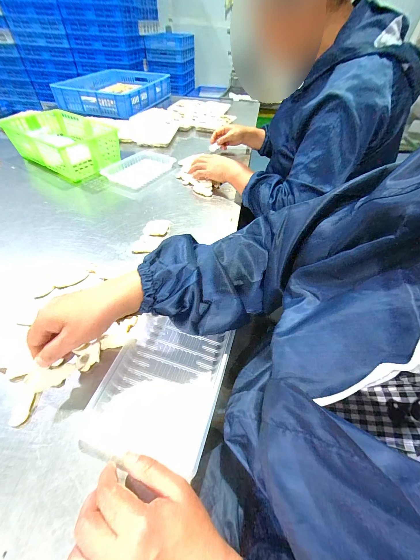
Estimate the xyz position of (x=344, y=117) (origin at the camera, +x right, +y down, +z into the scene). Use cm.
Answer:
(26.9, -32.5, 45.7)

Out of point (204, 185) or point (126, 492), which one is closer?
point (126, 492)

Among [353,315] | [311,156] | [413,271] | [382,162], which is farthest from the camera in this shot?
[382,162]

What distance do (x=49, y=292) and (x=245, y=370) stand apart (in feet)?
1.198

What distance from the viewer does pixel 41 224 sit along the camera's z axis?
0.541 meters

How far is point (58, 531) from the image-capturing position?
230mm

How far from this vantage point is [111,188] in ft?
2.190

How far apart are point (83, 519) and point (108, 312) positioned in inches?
7.12

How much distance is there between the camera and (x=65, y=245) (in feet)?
1.605

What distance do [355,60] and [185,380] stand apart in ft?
2.208

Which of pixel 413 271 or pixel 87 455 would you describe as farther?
pixel 87 455

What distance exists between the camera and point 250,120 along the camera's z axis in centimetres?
138.0

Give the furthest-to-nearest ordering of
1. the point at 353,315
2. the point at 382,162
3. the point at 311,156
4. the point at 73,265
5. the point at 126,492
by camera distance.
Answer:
the point at 382,162
the point at 311,156
the point at 73,265
the point at 126,492
the point at 353,315

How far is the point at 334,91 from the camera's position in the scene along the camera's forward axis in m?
0.460

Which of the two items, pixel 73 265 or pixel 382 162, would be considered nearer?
pixel 73 265

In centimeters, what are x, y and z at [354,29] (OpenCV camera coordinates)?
(28.9, -49.9, 45.7)

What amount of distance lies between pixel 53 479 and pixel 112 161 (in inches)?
32.08

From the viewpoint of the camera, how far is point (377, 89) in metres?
0.449

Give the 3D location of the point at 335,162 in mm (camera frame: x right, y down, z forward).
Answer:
(275, -260, 504)

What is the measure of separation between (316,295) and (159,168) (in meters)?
0.732

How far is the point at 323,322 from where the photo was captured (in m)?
0.195

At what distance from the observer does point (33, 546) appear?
223 mm

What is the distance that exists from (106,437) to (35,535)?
95 mm
